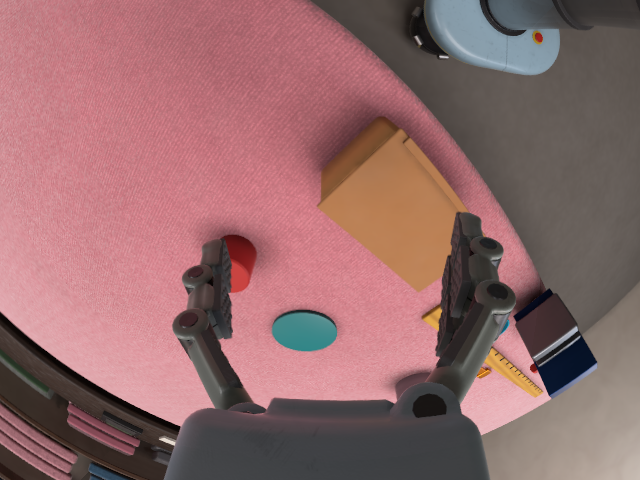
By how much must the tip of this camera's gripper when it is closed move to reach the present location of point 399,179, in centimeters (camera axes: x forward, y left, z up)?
(8.5, -5.9, 5.7)

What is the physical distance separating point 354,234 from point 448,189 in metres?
0.096

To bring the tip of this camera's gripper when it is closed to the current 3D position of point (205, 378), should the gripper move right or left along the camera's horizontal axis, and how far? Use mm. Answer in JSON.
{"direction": "left", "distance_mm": 46}

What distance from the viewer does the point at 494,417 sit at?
2.921ft

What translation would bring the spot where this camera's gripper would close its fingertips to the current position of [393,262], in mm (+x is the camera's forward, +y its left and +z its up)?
(136, -66, -17)

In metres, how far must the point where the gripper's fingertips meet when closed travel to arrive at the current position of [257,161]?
0.205

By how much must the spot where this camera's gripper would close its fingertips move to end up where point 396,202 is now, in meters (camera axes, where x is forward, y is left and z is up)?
(0.097, -0.059, 0.039)

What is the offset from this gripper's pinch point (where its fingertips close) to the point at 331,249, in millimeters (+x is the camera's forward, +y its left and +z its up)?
(232, -6, -7)

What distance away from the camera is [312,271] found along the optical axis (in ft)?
1.310

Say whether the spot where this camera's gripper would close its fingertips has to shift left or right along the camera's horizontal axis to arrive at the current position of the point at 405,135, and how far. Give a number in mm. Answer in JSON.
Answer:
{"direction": "right", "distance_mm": 59}

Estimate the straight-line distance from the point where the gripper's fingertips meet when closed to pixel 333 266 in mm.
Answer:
250

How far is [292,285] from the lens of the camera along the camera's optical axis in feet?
1.362

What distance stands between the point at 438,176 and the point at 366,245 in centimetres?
9.4

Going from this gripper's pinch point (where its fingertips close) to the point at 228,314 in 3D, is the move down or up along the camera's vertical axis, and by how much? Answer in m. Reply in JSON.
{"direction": "down", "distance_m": 0.026}

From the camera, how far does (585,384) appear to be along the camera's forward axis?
1638mm

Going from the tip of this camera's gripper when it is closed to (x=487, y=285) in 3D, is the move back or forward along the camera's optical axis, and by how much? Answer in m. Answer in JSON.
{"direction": "back", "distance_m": 0.064}

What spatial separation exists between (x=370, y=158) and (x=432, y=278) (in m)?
0.156

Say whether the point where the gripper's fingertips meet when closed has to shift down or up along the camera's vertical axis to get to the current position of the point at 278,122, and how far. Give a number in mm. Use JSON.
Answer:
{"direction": "up", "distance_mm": 132}

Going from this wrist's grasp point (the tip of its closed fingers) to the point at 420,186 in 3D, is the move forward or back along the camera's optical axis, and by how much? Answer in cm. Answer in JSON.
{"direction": "forward", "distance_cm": 8.8}

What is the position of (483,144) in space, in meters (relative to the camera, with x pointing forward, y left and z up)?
(1.008, -0.691, 0.404)
